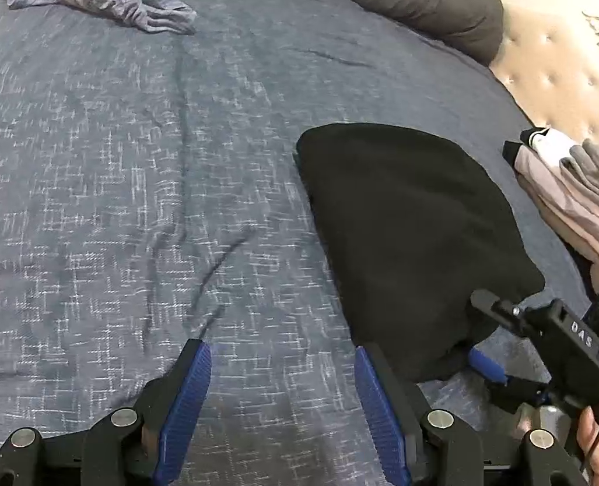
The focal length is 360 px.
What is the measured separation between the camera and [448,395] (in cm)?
26.8

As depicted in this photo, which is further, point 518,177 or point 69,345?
point 518,177

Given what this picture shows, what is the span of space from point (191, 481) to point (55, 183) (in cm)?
21.8

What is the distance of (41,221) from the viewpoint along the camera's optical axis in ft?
0.635

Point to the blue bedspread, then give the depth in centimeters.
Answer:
(47, 182), 20.8 centimeters

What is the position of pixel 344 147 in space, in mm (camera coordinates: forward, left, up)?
(320, -42, 89)

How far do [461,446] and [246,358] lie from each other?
0.578 feet

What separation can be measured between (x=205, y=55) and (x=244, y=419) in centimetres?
37.9

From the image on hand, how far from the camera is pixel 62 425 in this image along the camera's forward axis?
147 mm

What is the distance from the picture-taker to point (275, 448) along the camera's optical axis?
197 mm

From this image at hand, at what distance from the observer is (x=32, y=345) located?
0.521ft

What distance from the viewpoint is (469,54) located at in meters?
0.931

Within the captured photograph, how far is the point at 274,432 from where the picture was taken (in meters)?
0.203

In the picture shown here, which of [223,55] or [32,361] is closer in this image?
[32,361]

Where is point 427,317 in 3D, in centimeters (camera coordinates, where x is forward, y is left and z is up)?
(25.9, -9.9, -5.7)

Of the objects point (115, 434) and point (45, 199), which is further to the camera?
point (45, 199)

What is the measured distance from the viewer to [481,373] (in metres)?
0.285

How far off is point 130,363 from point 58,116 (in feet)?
0.702
